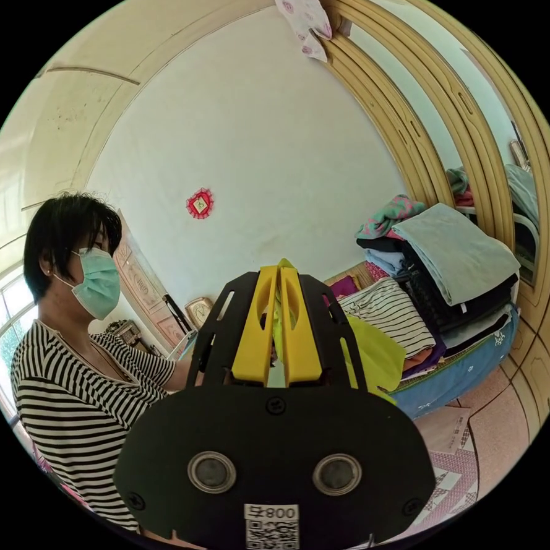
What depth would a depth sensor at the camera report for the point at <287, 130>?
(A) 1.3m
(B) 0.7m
A
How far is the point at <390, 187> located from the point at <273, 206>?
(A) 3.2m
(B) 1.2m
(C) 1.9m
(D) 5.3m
B
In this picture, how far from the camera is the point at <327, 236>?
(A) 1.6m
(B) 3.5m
A
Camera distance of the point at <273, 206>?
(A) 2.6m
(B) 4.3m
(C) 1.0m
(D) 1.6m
D
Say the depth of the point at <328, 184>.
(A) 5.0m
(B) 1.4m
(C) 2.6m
B
